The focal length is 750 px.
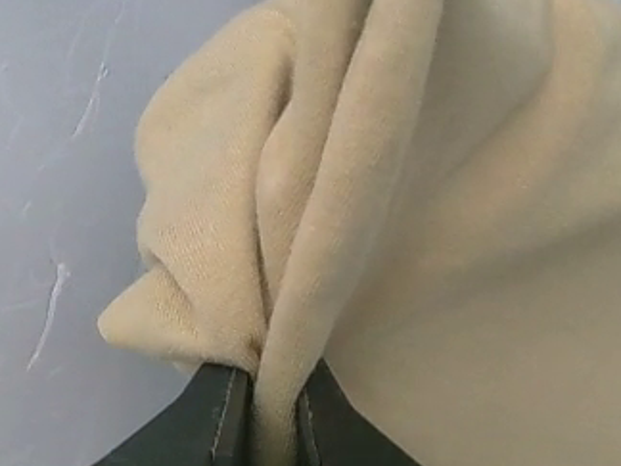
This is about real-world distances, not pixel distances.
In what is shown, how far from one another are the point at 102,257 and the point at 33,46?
0.396ft

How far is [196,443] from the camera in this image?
89 millimetres

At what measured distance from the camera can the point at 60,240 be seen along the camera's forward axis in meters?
0.406

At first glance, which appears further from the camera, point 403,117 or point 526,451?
point 526,451

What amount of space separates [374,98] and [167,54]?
0.391 meters

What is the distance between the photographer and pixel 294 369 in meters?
0.112

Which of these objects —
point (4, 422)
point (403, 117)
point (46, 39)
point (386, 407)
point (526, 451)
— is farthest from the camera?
point (46, 39)

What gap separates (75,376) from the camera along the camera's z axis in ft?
1.335

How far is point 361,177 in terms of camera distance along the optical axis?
110 millimetres

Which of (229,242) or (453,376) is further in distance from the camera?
(453,376)

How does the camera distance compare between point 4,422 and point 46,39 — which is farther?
point 46,39

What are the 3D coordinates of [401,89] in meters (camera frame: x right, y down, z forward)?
(0.013, -0.020, 0.109)

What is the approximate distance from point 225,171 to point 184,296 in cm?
2.2

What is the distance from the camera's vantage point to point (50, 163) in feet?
1.328

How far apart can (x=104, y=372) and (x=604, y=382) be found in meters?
0.296

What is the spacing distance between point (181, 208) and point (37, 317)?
0.977 ft

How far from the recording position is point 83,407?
0.409 metres

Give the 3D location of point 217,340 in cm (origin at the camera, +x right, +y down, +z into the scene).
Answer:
(-1.5, 1.7, 11.9)

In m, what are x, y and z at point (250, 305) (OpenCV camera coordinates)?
(-0.010, 0.012, 0.121)

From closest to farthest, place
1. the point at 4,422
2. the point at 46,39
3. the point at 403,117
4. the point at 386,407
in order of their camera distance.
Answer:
the point at 403,117 < the point at 386,407 < the point at 4,422 < the point at 46,39

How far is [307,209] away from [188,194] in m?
0.023

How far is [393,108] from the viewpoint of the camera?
10.9cm

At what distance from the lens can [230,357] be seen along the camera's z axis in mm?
122
